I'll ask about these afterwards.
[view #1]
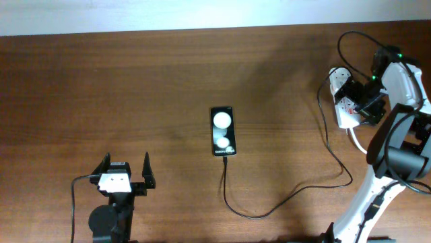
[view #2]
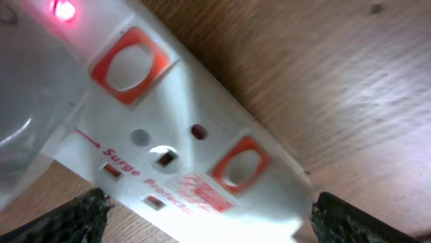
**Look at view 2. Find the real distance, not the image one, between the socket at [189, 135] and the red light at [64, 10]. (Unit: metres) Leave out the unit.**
0.053

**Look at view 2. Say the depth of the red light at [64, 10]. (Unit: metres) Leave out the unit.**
0.062

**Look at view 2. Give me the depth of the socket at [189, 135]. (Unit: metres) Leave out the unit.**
0.079

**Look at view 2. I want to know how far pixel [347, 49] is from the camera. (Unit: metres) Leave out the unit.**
0.088

